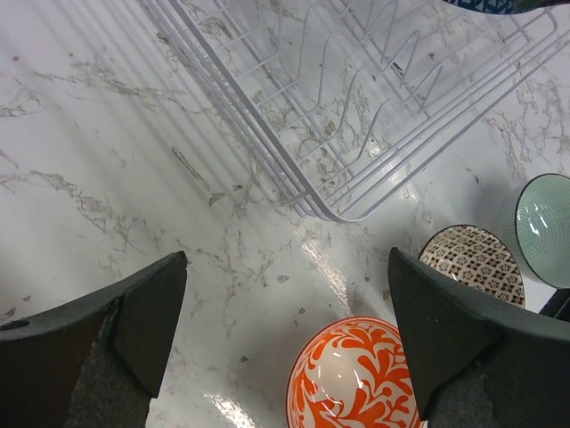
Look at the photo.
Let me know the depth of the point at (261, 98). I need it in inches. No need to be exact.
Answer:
About 13 inches
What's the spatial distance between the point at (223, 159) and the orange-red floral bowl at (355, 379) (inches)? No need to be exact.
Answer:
About 9 inches
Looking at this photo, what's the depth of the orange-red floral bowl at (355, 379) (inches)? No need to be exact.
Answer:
About 11 inches
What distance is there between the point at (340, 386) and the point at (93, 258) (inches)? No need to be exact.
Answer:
About 9 inches
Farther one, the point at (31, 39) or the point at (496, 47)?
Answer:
The point at (496, 47)
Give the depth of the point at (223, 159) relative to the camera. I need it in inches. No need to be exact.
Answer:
About 12 inches
